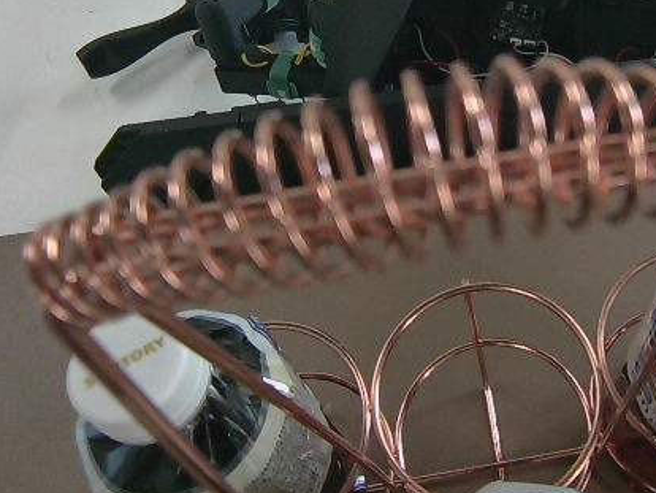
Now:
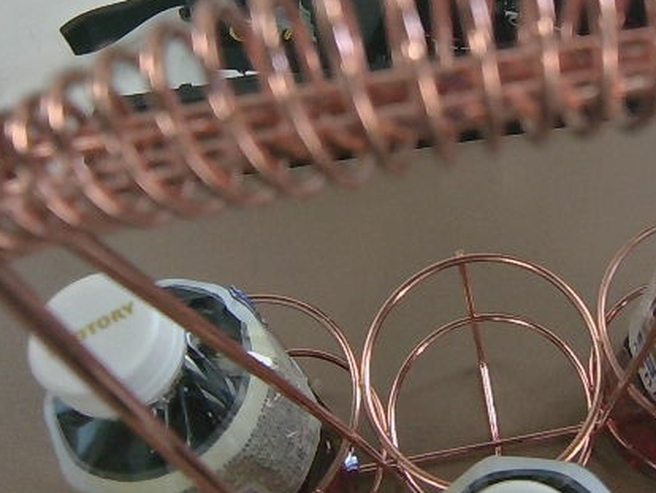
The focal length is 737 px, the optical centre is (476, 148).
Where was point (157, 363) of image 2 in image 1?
[186, 393]
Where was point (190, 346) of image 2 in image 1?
[214, 376]
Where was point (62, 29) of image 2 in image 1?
[78, 53]
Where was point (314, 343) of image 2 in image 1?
[326, 367]
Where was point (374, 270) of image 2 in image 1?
[382, 293]
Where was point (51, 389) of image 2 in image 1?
[85, 414]
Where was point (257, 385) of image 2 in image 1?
[275, 413]
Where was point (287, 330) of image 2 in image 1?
[300, 355]
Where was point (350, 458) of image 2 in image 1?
[359, 479]
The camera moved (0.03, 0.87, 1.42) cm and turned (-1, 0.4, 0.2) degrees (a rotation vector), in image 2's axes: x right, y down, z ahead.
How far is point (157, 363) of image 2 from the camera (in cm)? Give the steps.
Same point in image 1: (186, 393)
Lens distortion: small
With the camera's turn undone = (186, 393) rotated by (1, -0.4, -0.2) degrees = (183, 380)
Shift in x = 183 − 157 = 26 px
Pixels from centre = 183 − 476 = -293 px
Depth = (focal length × move right − pixels from centre × move ahead) ÷ shift = (737 × 0.03 − (-293) × 1.42) ÷ 26 = (22.11 − (-416.06)) ÷ 26 = 438.17 ÷ 26 = 16.9 cm
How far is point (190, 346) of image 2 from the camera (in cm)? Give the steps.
Same point in image 1: (214, 376)
Lens distortion: small
With the camera's turn undone = (214, 376) rotated by (1, -0.4, -0.2) degrees = (210, 363)
Shift in x = 210 − 190 = 20 px
Pixels from centre = 210 − 476 = -266 px
Depth = (focal length × move right − pixels from centre × move ahead) ÷ shift = (737 × 0.03 − (-266) × 1.42) ÷ 20 = (22.11 − (-377.72)) ÷ 20 = 399.83 ÷ 20 = 20.0 cm
